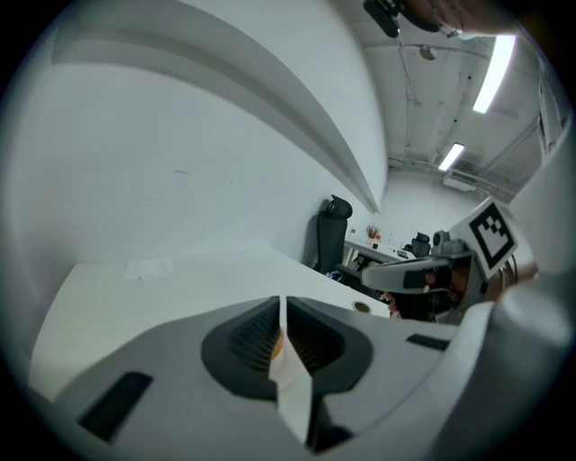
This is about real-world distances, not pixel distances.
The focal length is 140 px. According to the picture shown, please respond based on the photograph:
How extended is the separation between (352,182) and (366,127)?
59.6 centimetres

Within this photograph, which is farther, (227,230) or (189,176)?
(227,230)

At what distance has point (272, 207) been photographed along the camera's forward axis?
63.9 cm

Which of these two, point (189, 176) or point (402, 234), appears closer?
point (189, 176)

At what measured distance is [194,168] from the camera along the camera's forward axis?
13.74 inches

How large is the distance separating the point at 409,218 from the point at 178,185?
5.022 m

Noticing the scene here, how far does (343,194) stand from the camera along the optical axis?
1.277m

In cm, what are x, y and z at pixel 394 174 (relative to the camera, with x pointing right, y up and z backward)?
(346.4, 182.5, -352.2)

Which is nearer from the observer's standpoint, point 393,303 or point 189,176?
point 393,303

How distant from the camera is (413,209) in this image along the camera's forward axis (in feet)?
10.571

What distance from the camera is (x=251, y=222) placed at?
1.898 feet

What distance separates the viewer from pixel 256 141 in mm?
469

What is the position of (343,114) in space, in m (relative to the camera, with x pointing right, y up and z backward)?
(0.322, 0.666, -0.606)

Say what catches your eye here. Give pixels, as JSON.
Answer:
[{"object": "orange food", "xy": [279, 340]}]

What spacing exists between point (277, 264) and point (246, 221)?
21.9cm

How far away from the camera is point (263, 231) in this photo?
645 mm

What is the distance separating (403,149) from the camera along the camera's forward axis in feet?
7.957

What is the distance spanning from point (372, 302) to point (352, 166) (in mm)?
1099
